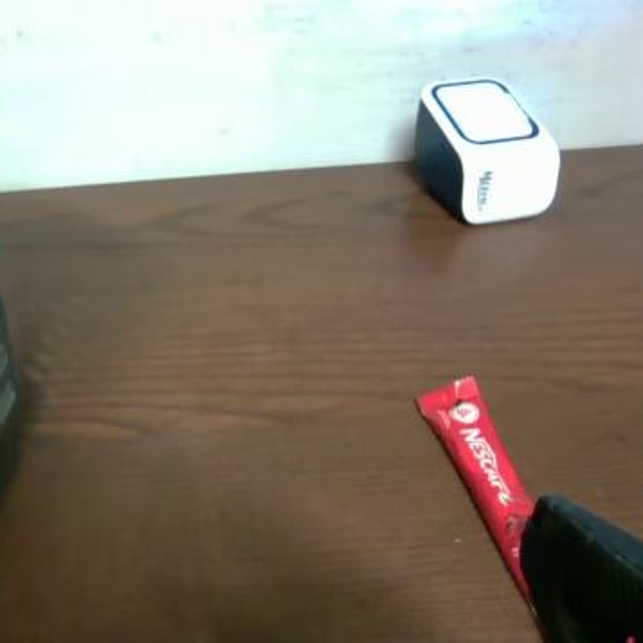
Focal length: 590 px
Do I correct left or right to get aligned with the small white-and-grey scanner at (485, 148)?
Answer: right
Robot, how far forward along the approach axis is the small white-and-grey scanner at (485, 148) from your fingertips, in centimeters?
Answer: 39.9 centimeters
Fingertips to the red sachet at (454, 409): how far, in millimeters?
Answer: 245 millimeters
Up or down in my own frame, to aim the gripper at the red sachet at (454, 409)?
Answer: down
